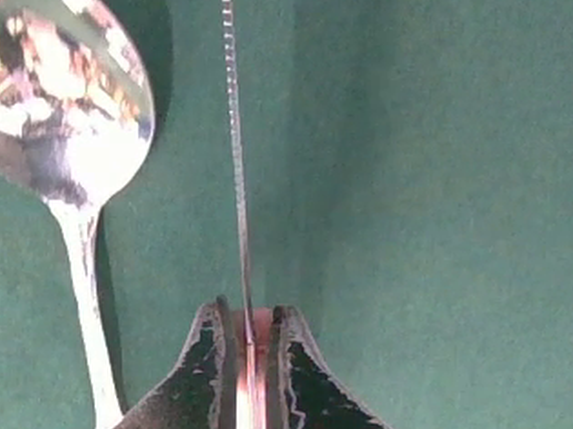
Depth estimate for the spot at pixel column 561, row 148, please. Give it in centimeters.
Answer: 15.8 cm.
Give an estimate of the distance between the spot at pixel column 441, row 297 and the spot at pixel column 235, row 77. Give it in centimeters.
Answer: 6.9 cm.
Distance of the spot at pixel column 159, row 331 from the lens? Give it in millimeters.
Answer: 173 mm.
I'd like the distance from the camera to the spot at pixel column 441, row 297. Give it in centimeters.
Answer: 17.5 cm.
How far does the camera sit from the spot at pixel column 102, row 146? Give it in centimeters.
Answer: 13.6 cm.
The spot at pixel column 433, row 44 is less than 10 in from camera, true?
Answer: Yes.
